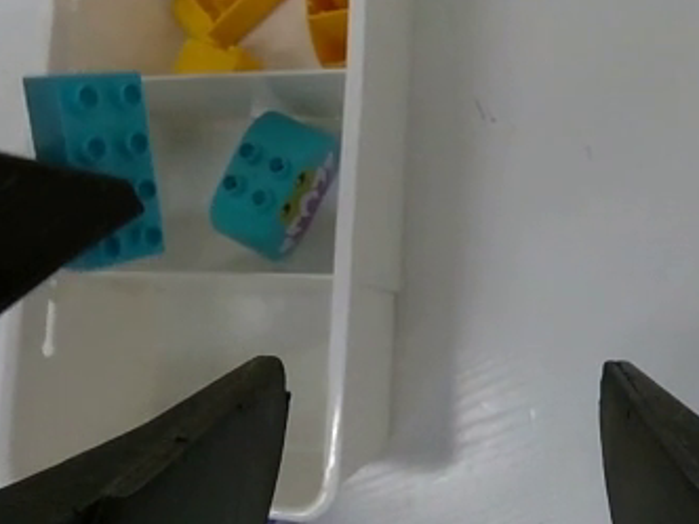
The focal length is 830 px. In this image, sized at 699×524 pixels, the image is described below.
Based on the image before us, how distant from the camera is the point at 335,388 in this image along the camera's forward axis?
30.1 cm

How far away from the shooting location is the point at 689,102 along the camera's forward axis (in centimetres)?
35.7

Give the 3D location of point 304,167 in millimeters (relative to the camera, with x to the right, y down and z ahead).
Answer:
(-19, -42, 371)

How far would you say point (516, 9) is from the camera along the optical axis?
39.1cm

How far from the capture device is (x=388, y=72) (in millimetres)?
355

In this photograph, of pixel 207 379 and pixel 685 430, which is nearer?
pixel 685 430

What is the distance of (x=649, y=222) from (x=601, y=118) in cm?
5.3

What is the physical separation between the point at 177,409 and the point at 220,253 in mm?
307

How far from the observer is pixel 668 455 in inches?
3.66

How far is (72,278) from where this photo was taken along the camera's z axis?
1.224 feet

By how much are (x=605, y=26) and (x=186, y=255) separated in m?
0.23

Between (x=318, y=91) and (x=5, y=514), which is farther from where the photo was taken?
(x=318, y=91)

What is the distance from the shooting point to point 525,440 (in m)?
0.36

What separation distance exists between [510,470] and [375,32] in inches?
7.78

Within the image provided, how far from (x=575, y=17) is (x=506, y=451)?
20.5cm

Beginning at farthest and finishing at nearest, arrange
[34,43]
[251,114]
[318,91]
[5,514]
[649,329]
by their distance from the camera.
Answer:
1. [34,43]
2. [251,114]
3. [318,91]
4. [649,329]
5. [5,514]

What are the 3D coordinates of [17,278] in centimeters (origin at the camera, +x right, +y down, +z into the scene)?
(-9.9, 0.5, 26.5)

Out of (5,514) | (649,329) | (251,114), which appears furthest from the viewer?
(251,114)

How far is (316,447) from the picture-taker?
393 mm

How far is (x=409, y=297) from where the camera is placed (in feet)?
1.28

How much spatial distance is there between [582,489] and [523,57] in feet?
0.66

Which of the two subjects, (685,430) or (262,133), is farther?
(262,133)

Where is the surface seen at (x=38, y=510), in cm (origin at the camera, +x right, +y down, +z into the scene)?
(-3.0, 2.4, 8.4)
